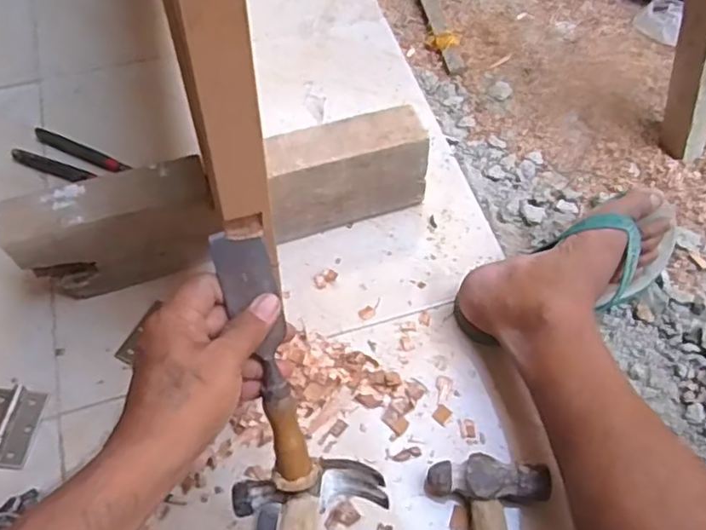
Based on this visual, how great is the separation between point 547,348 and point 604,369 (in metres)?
0.05

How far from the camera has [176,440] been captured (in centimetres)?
37.8

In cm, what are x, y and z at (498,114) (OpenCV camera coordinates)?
(20.8, -21.5, 88.8)

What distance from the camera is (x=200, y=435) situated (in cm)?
38.7

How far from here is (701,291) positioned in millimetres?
700

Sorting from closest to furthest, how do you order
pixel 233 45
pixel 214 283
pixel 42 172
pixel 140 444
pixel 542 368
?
pixel 233 45
pixel 140 444
pixel 214 283
pixel 542 368
pixel 42 172

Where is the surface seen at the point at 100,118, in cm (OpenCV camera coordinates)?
(-33.5, -19.6, 86.8)

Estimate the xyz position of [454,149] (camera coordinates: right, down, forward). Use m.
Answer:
(0.136, -0.154, 0.835)

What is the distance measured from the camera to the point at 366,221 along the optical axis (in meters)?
0.76

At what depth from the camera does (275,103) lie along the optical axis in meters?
0.86

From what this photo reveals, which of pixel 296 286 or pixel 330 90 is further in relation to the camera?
pixel 330 90

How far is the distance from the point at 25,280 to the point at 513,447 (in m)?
0.55

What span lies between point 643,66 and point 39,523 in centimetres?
94.2

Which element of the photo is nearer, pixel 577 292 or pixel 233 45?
pixel 233 45

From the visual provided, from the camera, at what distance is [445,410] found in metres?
0.63

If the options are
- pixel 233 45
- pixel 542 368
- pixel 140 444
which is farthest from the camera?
pixel 542 368

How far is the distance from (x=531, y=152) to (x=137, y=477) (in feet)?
2.19

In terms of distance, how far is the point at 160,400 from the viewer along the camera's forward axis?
382 millimetres

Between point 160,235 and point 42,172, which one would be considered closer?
point 160,235

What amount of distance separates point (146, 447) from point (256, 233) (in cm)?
15.8

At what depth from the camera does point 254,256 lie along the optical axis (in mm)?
453

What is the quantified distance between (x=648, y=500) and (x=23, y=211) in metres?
0.61

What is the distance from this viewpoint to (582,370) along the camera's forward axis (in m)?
0.53
